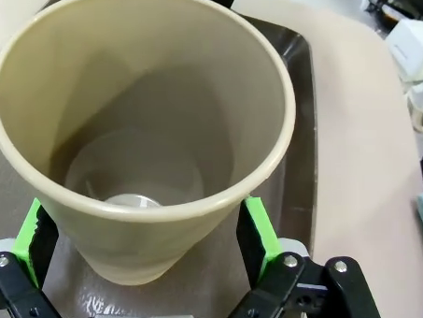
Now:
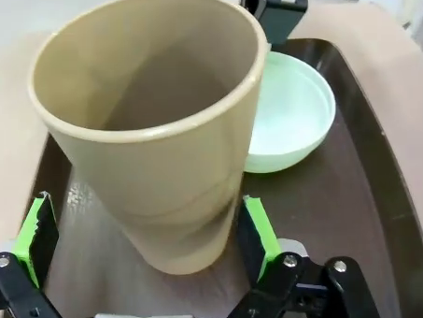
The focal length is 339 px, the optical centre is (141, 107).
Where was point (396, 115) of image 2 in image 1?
[343, 126]
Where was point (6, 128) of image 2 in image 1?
out of view
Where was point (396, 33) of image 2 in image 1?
[382, 60]
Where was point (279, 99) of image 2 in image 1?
hidden
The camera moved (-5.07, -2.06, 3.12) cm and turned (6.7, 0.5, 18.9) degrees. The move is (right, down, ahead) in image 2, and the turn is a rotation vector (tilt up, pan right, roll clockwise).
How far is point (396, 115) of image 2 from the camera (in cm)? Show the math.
Match in image 1: (343, 126)
Lens distortion: too large to triangulate
Depth by eye ~ 26.8 cm
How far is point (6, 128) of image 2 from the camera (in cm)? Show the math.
Match in image 1: out of view, so can't triangulate
Depth by eye ~ 35.0 cm
